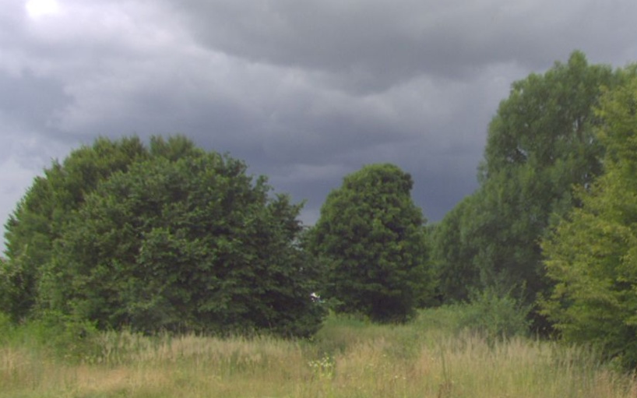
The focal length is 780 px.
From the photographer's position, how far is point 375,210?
4865 centimetres

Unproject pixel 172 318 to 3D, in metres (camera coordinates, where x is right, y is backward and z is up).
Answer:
(-4.22, -22.72, -3.36)

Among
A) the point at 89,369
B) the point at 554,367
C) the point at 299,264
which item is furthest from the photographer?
the point at 299,264

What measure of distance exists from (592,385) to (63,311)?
18158 mm

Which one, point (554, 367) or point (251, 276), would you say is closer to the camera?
point (554, 367)

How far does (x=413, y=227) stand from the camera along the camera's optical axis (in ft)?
162

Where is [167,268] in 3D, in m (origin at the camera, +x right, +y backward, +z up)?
(-4.36, -22.99, -1.99)

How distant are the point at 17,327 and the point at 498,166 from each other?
747 inches

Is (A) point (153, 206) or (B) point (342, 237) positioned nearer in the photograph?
(A) point (153, 206)

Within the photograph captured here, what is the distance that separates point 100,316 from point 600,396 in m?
16.4

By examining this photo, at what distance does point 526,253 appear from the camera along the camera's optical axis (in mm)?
23279

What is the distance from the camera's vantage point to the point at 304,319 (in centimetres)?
2521

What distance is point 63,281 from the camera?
24481 millimetres

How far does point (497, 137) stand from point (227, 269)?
9.30 m

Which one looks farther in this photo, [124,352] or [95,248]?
[95,248]

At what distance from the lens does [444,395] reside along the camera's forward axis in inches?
453

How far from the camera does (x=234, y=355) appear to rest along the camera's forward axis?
18.3 metres

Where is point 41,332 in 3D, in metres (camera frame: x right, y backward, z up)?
(-8.35, -24.04, -3.98)

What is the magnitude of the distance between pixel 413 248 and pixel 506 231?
24.2 meters

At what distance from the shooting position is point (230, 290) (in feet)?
75.5

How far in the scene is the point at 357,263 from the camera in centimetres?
4780

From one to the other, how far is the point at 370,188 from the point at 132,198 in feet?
86.7

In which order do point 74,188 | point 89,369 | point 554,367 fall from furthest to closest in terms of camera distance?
point 74,188, point 89,369, point 554,367
